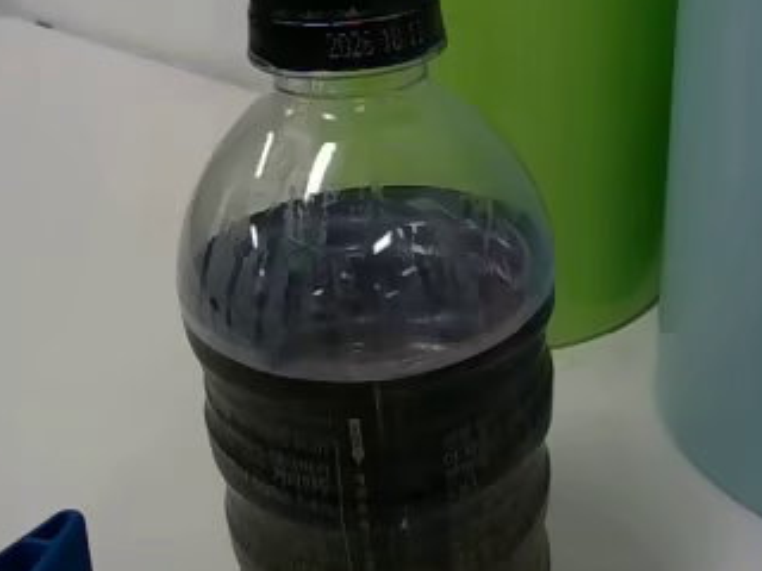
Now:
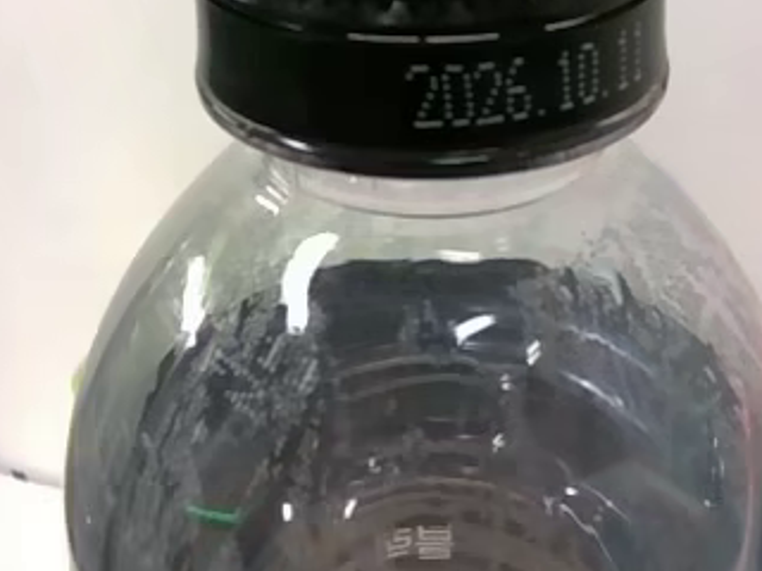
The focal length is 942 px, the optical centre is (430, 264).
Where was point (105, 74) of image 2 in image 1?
out of view
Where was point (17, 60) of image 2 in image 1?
out of view
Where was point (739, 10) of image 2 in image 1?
out of view
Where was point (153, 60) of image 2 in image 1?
out of view
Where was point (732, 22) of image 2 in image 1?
out of view
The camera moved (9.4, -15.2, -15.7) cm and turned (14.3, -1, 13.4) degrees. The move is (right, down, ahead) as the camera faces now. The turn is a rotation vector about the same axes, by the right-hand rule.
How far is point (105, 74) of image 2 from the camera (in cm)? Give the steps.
Same point in image 1: out of view, so can't triangulate
Depth ~ 60.4 cm
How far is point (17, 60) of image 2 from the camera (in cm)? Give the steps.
Same point in image 1: out of view, so can't triangulate
Depth ~ 65.9 cm
